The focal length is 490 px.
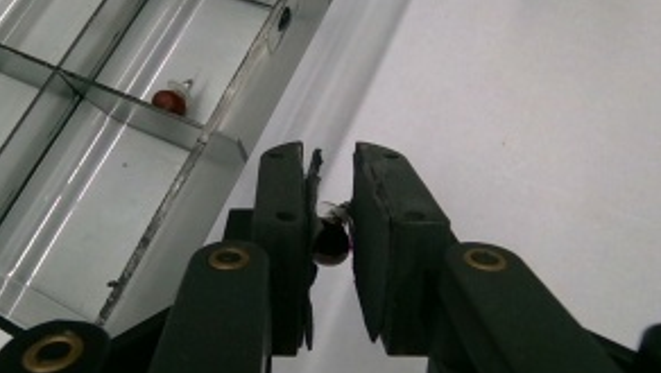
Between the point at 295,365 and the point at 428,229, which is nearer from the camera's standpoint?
the point at 428,229

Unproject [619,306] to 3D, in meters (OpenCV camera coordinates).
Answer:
(0.077, 0.032, 0.137)

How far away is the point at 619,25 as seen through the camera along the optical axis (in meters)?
0.166

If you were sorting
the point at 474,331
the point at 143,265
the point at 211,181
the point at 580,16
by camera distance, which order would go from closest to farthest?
the point at 474,331 → the point at 143,265 → the point at 211,181 → the point at 580,16

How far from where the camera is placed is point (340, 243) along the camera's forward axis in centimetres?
9.7

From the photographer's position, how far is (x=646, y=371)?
6.2 cm

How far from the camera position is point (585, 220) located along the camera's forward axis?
0.145 m

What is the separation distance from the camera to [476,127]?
0.156 metres

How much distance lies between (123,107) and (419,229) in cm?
10.5

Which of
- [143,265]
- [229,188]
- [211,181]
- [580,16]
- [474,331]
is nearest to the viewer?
[474,331]

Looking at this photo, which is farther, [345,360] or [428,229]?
[345,360]

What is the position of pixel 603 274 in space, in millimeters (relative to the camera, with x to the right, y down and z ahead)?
(74, 24, 140)

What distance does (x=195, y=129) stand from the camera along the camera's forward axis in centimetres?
13.4

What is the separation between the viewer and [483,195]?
14.8cm

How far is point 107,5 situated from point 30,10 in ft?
0.103

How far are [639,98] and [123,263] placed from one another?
0.544 ft

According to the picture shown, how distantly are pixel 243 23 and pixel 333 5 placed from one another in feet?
0.107

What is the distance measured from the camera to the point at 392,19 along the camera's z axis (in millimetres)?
170

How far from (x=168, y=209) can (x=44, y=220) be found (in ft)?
0.240

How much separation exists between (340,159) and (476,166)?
41 millimetres

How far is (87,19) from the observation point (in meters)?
0.174

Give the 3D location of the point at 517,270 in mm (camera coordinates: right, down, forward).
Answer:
(27, 12, 73)

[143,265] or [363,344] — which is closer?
[143,265]
